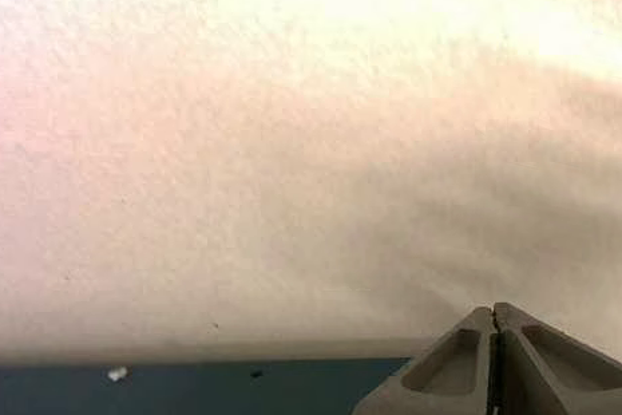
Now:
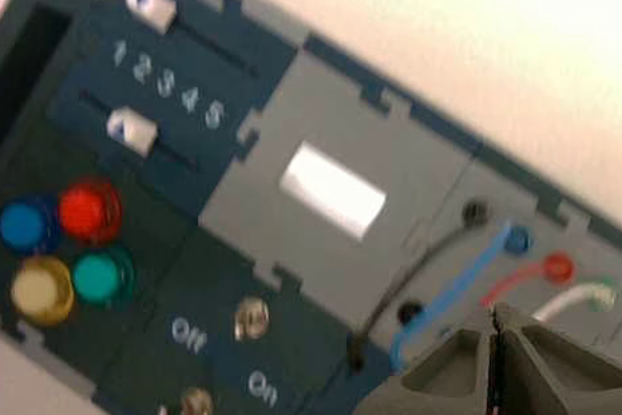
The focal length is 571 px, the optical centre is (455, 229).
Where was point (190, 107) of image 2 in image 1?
out of view
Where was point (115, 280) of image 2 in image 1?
out of view
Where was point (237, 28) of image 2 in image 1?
out of view
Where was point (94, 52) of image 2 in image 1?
out of view
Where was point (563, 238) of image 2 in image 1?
out of view
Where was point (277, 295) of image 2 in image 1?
out of view
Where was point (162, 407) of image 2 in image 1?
out of view
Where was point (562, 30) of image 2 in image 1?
[462, 160]
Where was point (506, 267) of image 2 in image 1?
out of view
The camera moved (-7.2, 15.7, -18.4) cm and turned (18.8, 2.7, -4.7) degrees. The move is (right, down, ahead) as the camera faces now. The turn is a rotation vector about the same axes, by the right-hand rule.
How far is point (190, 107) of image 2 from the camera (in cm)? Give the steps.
Match in image 1: out of view, so can't triangulate
Estimated depth: about 27.9 cm
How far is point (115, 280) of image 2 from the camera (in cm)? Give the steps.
Match in image 1: out of view, so can't triangulate
Estimated depth: about 27.7 cm
